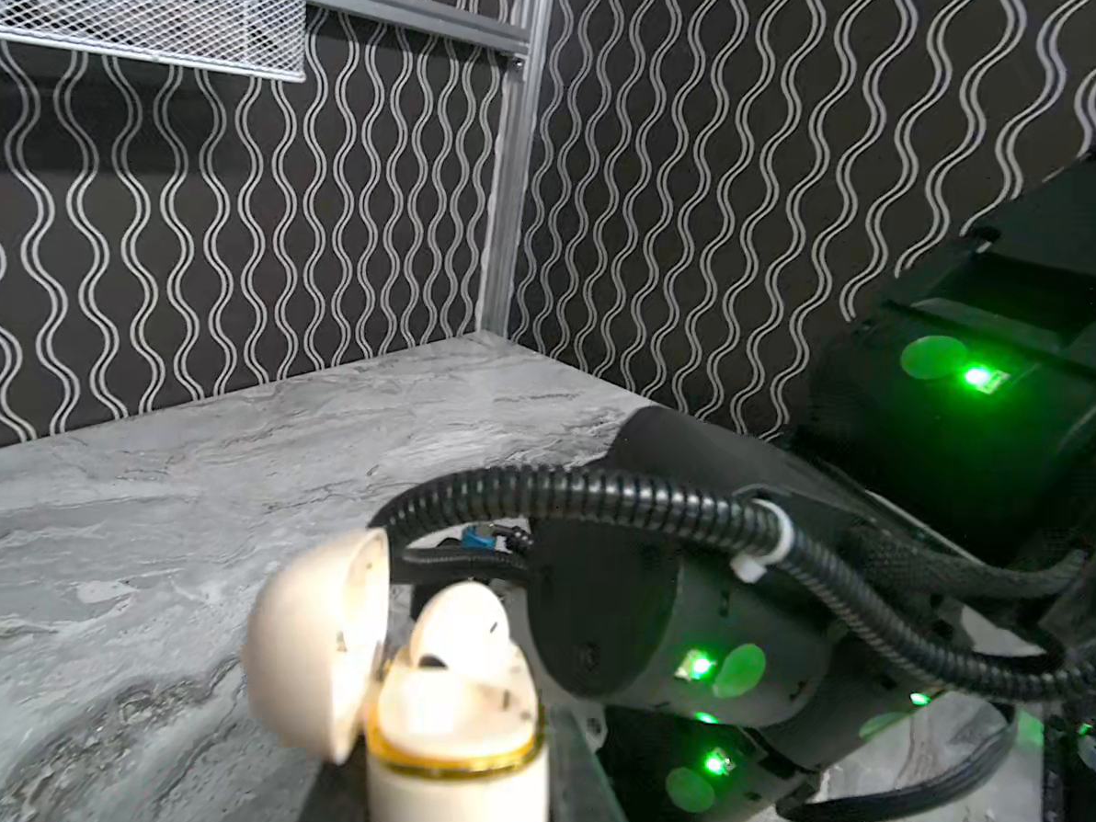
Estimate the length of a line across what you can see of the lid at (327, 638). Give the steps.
Real span ≈ 1.8 cm
Endpoints: (249, 620), (381, 651)
Apparent span = √((381 - 249)² + (651 - 620)²) = 136 px
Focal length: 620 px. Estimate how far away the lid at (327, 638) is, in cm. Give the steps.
Depth = focal length × real span / apparent span = 620 × 1.8 / 136 = 8.2 cm
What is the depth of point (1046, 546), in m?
0.151
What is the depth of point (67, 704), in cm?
33.3
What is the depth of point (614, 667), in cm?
14.4
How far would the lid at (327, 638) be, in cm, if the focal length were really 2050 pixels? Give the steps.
Depth = focal length × real span / apparent span = 2050 × 1.8 / 136 = 27.1 cm
